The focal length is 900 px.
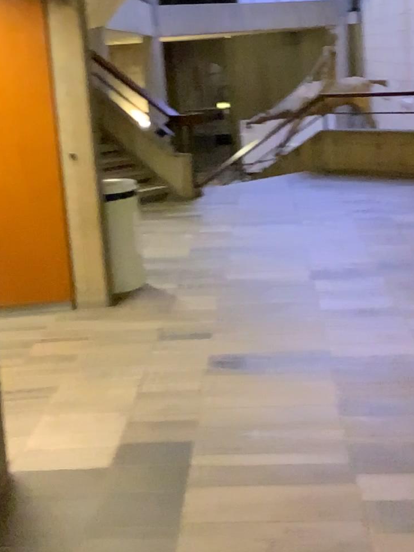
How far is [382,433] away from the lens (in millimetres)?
3626

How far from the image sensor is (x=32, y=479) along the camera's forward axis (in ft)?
11.1

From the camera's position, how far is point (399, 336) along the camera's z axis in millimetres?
4707

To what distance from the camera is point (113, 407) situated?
4.07 metres

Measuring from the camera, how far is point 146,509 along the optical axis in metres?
3.14

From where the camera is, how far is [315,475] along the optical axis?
10.9ft

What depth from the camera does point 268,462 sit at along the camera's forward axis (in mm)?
3441

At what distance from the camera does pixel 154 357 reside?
4.69 metres

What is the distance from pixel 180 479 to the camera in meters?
3.34
